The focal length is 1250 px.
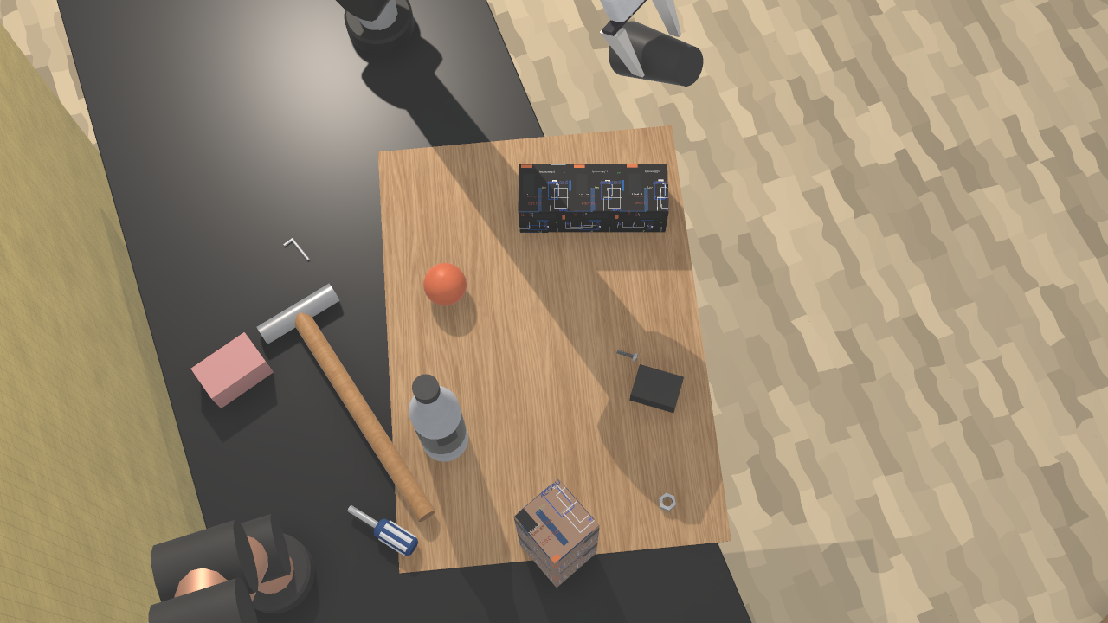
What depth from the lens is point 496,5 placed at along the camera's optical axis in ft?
8.671

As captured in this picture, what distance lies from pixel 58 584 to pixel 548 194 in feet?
2.476

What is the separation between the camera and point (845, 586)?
221.5 cm

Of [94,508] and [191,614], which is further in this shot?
[94,508]

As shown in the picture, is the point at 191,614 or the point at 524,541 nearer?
the point at 191,614

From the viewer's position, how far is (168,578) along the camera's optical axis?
44.78 inches

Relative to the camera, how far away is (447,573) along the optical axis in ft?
5.056

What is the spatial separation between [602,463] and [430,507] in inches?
8.84

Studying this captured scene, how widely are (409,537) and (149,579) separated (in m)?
0.443

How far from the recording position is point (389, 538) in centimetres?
153.1

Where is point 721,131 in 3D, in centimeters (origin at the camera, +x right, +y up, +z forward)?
(34.0, 36.5, 253.2)

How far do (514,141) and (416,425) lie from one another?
482 millimetres

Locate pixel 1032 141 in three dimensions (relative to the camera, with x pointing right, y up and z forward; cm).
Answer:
(96.6, 34.4, 251.6)

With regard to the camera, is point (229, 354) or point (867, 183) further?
point (867, 183)

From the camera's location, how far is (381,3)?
1688 mm

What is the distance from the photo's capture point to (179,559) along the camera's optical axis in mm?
1144

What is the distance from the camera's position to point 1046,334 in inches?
93.45
